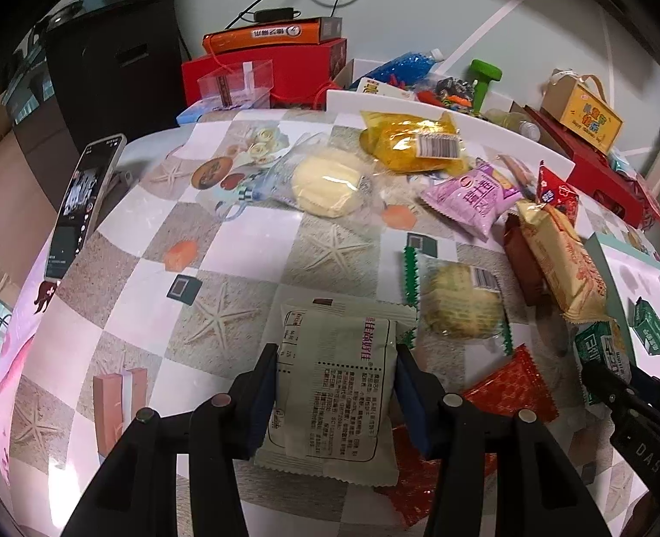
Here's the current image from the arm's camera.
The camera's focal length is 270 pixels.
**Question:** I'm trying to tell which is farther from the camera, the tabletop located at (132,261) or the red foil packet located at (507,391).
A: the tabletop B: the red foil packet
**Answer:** A

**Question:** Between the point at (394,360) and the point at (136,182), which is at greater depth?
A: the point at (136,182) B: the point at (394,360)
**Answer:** A

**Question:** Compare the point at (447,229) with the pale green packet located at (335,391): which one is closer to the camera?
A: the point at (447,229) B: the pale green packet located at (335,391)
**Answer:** B

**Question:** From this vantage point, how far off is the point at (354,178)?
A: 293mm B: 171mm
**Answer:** B

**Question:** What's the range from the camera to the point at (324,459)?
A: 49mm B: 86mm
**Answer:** B

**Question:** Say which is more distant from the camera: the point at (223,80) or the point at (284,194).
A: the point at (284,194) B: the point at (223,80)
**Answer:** B

